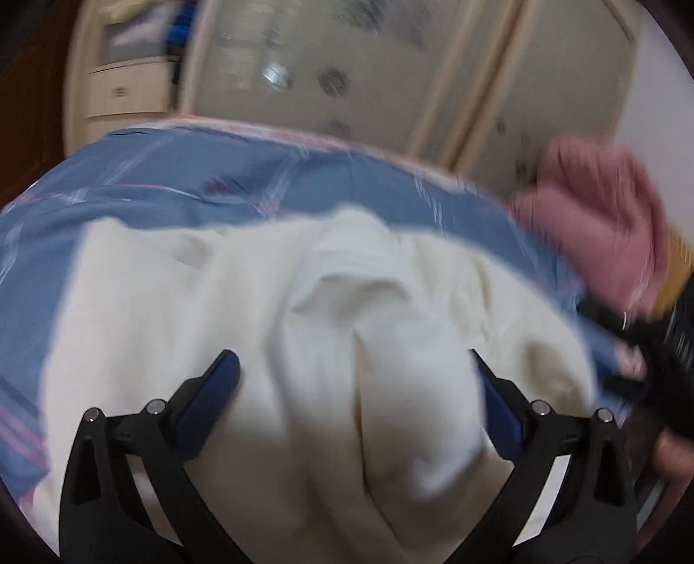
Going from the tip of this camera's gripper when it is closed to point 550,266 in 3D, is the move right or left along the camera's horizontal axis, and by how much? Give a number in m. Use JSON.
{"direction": "right", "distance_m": 0.534}

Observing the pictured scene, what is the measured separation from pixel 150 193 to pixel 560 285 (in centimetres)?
79.6

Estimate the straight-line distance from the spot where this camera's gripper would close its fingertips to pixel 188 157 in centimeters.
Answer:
42.7

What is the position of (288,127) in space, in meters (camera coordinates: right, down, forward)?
(-0.186, -0.461, 0.721)

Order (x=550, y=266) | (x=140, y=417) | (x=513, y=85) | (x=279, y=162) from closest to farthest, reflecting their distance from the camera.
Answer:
(x=140, y=417), (x=279, y=162), (x=550, y=266), (x=513, y=85)

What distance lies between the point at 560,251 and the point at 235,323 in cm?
84.1

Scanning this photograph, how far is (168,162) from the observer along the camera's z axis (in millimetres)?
334

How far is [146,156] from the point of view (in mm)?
328

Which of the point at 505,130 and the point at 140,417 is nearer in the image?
the point at 140,417

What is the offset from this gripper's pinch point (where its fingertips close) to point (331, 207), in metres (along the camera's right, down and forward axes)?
(-0.024, -0.134, 0.246)

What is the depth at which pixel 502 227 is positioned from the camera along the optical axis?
63.6cm

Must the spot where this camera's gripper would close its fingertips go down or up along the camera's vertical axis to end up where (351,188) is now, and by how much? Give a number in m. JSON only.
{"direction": "up", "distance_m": 0.193}

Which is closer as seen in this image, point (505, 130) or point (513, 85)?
point (513, 85)

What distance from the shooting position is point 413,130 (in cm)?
77.2

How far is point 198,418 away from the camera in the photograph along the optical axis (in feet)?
0.227

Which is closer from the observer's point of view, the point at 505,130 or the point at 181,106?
the point at 181,106

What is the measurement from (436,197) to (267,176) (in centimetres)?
40.4

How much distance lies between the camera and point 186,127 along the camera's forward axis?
0.491 metres

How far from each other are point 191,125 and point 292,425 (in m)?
0.715

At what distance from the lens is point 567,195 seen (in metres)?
0.641

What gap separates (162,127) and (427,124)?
0.793 meters

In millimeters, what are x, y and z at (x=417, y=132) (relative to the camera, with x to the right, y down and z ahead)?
(232, -479, 776)

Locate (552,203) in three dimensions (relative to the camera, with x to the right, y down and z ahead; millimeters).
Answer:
(677, -241, 668)

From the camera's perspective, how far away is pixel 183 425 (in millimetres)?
60

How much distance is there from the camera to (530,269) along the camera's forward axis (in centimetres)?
50.0

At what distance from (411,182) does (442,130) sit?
387mm

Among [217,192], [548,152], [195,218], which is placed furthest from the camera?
[548,152]
